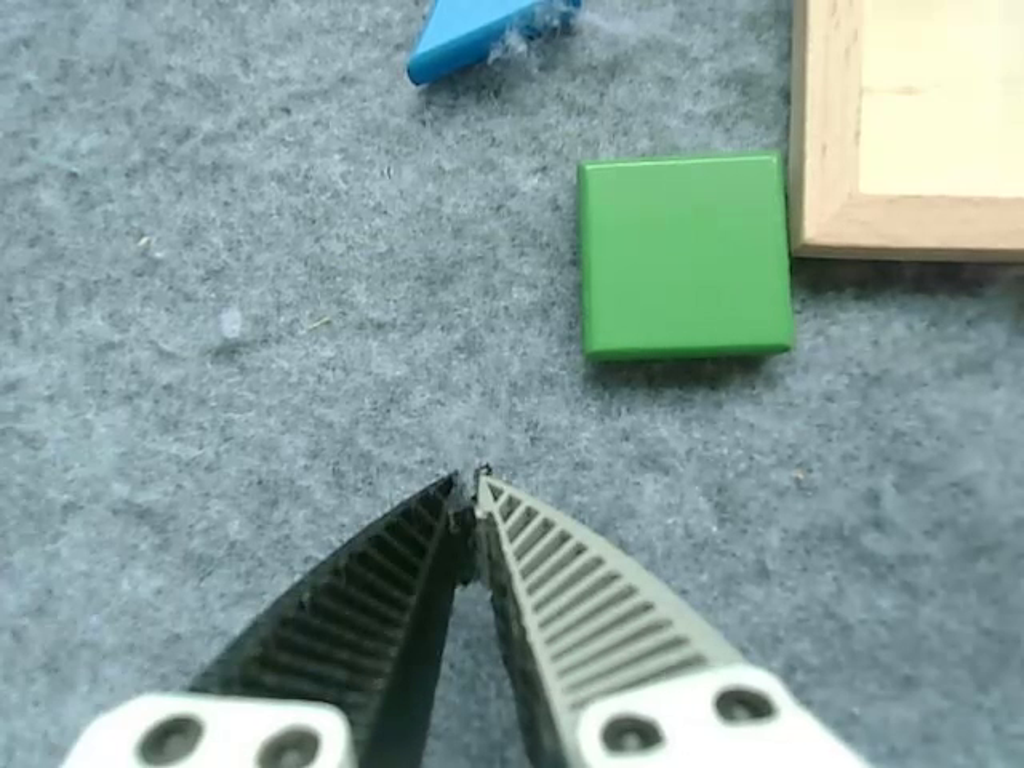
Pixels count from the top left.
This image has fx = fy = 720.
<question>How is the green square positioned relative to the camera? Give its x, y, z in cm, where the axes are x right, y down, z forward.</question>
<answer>(3.0, -2.3, 12.4)</answer>
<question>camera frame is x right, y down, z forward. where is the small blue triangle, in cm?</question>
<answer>(-0.9, -6.3, 13.1)</answer>
